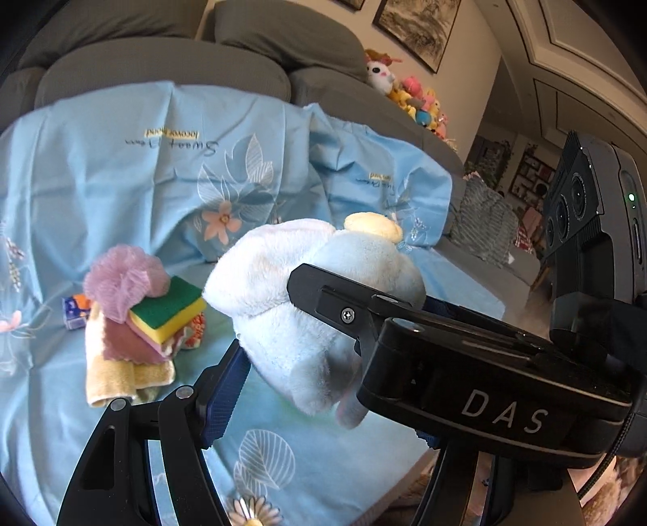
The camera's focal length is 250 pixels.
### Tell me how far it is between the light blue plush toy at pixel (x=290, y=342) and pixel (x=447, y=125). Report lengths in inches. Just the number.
70.9

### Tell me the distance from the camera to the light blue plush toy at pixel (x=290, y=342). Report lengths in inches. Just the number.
3.8

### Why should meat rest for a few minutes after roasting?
Resting helps the meat hold on to its juices when it is cut.

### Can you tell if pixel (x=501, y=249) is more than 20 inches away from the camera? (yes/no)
yes

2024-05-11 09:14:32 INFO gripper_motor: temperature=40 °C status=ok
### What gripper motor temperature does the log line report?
40 °C

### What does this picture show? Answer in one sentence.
A black gripper marked DAS is in front of a pale plush toy and a small pile of sponges and cloths on a sofa covered with a light blue floral sheet.

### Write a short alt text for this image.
A black gripper by a soft plush toy on a blue sheet spread over a sofa.

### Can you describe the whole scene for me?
A light blue sheet with leaf and flower prints is draped over a dark grey sofa, with a pale plush toy and a stack of sponges and cloths resting on it. A black gripper reaches in from the bottom and right. Behind it are a group of colorful plush toys, a framed picture on the wall and another seat with a patterned throw.

